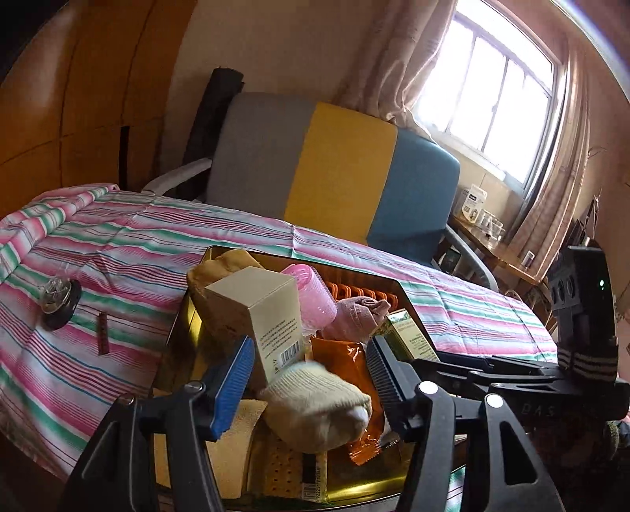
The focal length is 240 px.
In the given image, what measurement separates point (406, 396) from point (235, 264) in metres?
0.188

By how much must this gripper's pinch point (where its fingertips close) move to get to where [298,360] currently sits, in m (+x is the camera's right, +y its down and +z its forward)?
(-0.010, 0.040, 0.071)

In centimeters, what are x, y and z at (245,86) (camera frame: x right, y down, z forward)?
(-33.0, -97.8, 93.9)

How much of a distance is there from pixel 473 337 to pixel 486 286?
463mm

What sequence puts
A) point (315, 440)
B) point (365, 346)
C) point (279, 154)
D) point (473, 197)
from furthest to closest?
point (473, 197) > point (279, 154) > point (365, 346) > point (315, 440)

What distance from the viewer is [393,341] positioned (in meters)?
0.187

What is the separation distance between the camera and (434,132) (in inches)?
43.37

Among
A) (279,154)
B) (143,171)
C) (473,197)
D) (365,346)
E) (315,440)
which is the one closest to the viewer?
(315,440)

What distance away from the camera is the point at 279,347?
6.91 inches

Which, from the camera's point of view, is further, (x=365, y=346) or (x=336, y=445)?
(x=365, y=346)

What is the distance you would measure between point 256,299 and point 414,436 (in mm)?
118

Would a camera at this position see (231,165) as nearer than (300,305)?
No

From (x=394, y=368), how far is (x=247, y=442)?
0.104m

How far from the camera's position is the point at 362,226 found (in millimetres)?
1030

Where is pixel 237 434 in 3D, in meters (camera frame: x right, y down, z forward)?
(-0.045, 0.100, 0.123)

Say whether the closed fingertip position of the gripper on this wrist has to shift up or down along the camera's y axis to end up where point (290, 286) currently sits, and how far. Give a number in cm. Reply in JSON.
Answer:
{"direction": "up", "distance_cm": 2.7}

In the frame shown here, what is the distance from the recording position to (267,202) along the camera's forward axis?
0.995 metres

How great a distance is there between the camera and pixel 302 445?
130 mm

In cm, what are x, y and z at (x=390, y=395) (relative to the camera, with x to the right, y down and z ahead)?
(3.0, 4.5, 7.9)

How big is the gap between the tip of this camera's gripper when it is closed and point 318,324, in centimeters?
9.7

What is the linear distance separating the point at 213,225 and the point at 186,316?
10.10 inches

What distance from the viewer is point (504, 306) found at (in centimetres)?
53.3

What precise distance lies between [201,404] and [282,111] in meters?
1.083

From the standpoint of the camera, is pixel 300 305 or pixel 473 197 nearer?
pixel 300 305

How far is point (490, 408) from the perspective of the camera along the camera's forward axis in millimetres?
56

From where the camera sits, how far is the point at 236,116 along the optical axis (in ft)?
2.815

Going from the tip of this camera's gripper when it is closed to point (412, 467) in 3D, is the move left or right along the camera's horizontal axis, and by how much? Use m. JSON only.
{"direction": "right", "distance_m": 0.028}
